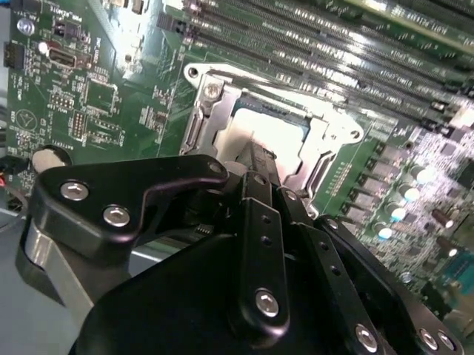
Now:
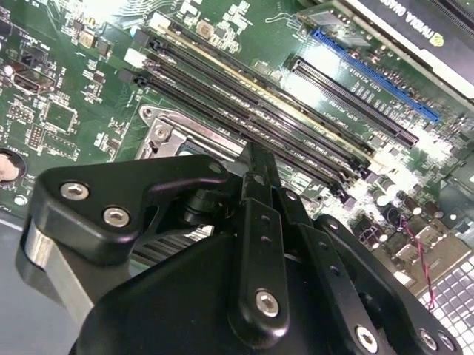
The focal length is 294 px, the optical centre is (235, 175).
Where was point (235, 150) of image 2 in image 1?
[295, 101]
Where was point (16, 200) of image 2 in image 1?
hidden
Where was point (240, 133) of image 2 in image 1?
[303, 74]
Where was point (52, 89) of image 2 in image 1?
[89, 65]
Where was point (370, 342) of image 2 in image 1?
on the gripper
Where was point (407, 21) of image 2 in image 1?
out of view
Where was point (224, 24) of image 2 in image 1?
out of view
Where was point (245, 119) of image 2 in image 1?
[307, 56]
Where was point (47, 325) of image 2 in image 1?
hidden
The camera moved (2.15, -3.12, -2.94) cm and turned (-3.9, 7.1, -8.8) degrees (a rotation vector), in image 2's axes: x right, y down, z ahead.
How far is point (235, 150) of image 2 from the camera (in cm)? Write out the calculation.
Match in image 1: (295, 101)
Lens distortion: small
With the camera's turn undone = (295, 101) rotated by (3.9, -7.1, 8.8) degrees = (271, 88)
Shift in y = 88 - 150 = -62 px
Pixels from centre = 88 - 175 = -87 px
Depth = (focal length * move down - pixels from centre * move ahead) / shift = (294 * (-3.12) - (-87) * (-2.94)) / (-62) = (-917.28 - 255.78) / (-62) = -1173.06 / (-62) = 18.9 cm
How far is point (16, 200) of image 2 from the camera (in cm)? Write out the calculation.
Match in image 1: hidden, so can't triangulate
Depth ≈ 20.6 cm
